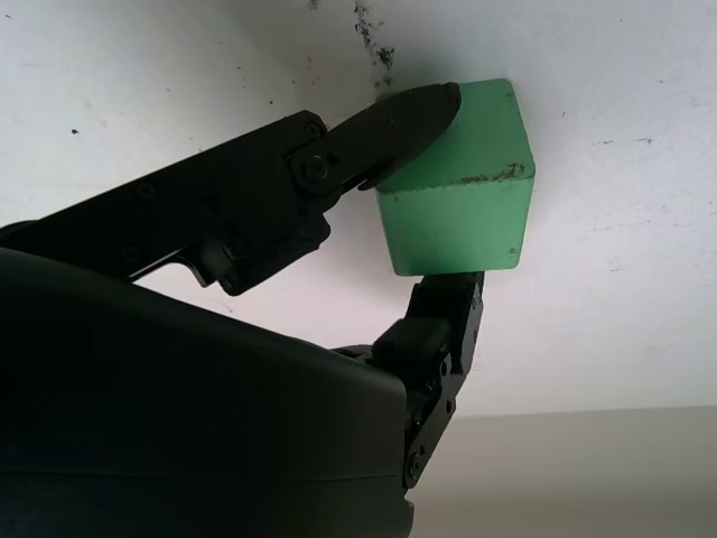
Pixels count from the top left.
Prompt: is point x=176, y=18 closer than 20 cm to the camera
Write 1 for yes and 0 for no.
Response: 1

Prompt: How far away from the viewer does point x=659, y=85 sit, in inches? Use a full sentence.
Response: Relative to the camera, point x=659, y=85 sits at a depth of 5.9 in.

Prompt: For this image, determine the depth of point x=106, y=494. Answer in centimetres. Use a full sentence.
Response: The range from the camera to point x=106, y=494 is 5.0 cm.

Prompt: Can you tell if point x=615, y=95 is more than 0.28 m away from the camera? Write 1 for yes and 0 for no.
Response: 0

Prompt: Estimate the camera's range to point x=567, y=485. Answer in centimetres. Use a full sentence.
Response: Along the camera's viewing axis, point x=567, y=485 is 61.5 cm out.

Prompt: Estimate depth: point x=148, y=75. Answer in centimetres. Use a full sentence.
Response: Point x=148, y=75 sits 15.0 cm from the camera.

